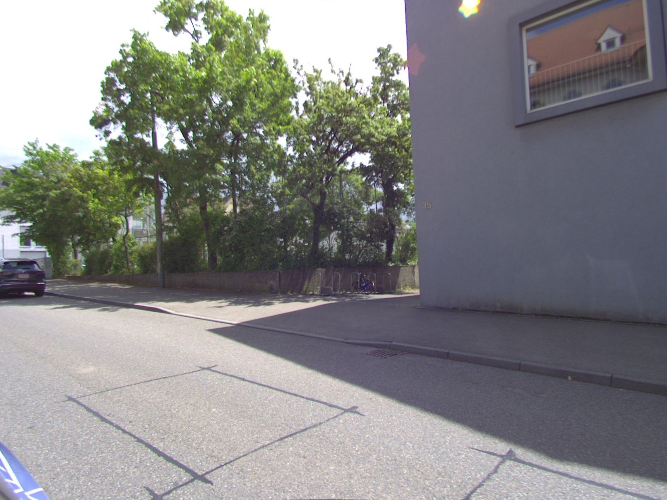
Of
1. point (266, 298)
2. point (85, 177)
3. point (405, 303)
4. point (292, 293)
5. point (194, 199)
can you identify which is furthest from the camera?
point (85, 177)

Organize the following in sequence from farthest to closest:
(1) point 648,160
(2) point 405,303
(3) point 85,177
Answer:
1. (3) point 85,177
2. (2) point 405,303
3. (1) point 648,160

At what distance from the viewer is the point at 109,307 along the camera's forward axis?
1288 cm

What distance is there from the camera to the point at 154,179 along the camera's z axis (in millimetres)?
20273

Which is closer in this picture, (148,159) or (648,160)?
(648,160)

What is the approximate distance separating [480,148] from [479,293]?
10.8ft

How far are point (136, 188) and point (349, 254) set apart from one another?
42.2 feet

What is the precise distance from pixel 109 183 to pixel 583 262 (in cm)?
2223

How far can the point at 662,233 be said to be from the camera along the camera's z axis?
7535mm

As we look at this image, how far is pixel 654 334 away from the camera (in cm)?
651

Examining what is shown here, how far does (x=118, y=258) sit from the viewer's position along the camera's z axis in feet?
78.8

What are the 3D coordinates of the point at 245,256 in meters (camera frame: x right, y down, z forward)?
(-3.60, 0.24, 17.02)

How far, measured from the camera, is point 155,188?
19.1m

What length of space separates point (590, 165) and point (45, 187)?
34.0m

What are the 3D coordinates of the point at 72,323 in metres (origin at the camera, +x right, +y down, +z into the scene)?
(-5.99, 1.63, 9.47)

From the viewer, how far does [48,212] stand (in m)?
28.9

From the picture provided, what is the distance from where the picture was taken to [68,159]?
32551 millimetres

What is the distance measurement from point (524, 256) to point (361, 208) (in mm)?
10409

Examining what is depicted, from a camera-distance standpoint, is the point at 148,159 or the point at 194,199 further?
the point at 148,159

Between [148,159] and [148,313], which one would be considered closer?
[148,313]

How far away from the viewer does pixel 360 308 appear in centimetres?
1043

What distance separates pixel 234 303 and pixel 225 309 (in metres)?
1.21

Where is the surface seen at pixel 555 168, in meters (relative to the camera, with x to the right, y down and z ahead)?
(4.59, -1.65, 8.65)
